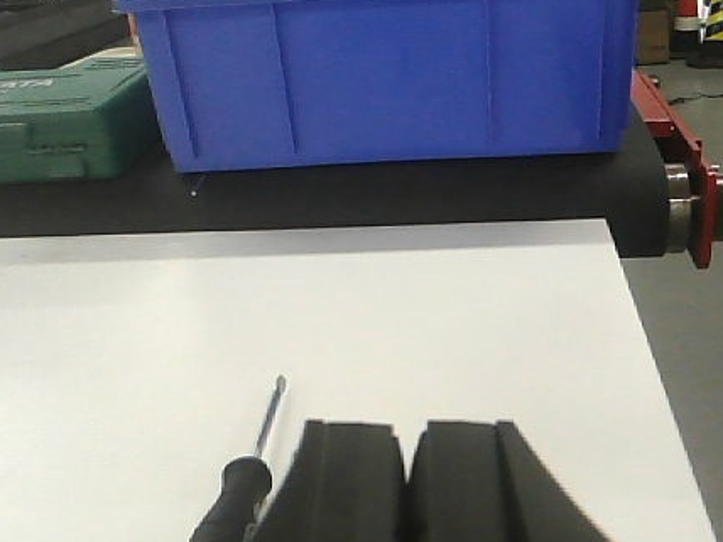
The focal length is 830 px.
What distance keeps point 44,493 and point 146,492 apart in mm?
57

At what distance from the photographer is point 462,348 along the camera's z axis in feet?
1.861

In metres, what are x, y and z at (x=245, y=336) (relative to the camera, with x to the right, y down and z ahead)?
(-0.084, 0.048, 0.614)

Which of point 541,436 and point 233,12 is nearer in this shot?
point 541,436

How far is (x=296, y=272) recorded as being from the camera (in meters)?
0.707

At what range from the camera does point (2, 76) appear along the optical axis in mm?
1001

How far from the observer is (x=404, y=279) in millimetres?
673

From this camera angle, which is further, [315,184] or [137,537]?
[315,184]

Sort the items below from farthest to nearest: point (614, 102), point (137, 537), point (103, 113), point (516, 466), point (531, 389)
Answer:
point (103, 113) > point (614, 102) > point (531, 389) > point (137, 537) > point (516, 466)

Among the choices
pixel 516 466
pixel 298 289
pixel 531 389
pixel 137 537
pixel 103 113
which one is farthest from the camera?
pixel 103 113

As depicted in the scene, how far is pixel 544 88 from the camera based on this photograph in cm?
76.0

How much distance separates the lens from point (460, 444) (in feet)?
0.369

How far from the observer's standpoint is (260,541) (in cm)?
9.0

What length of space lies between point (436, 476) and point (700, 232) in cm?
71.0

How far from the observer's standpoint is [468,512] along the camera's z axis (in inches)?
4.48

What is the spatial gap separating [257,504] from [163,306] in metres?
0.280

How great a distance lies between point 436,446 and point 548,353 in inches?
17.98

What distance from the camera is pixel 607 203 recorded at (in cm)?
74.8

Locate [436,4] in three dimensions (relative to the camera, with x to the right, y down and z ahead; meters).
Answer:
(0.066, -0.236, 0.734)

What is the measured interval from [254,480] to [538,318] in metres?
0.252

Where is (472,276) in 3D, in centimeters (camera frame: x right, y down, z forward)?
(8.9, 0.4, 66.6)

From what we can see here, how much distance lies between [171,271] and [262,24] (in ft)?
0.778

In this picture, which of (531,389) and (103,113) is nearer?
(531,389)
